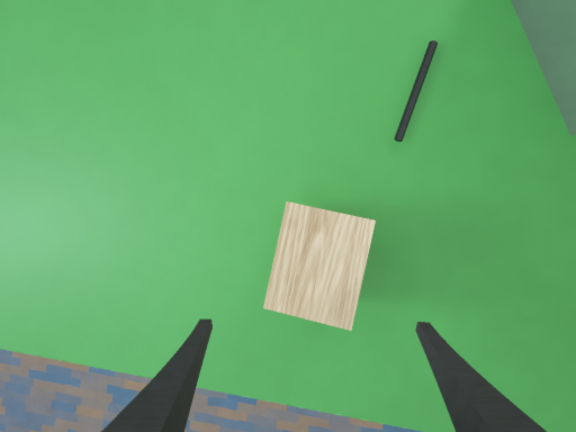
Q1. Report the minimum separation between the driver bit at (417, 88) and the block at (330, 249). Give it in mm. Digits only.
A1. 67

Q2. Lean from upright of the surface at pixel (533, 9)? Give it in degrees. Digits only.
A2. 0

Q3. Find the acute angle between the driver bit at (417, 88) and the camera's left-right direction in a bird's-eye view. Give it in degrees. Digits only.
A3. 70

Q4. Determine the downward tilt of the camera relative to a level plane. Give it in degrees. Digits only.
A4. 84

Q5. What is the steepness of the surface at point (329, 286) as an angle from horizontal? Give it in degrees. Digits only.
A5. 0

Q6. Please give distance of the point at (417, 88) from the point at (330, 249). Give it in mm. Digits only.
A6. 148

